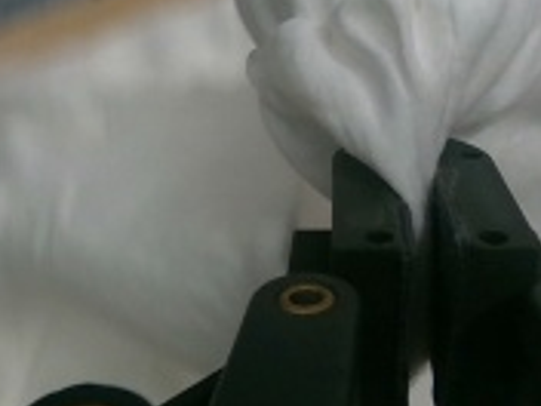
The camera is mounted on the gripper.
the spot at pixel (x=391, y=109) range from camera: 10.3 centimeters
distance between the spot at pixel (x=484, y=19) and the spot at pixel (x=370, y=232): 6.3 centimeters
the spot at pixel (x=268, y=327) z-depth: 7.0 centimeters
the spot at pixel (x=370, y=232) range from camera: 8.5 centimeters
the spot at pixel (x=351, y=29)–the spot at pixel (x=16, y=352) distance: 20.0 centimeters
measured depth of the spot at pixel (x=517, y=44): 13.1 centimeters
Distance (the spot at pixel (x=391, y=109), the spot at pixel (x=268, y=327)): 4.7 centimeters
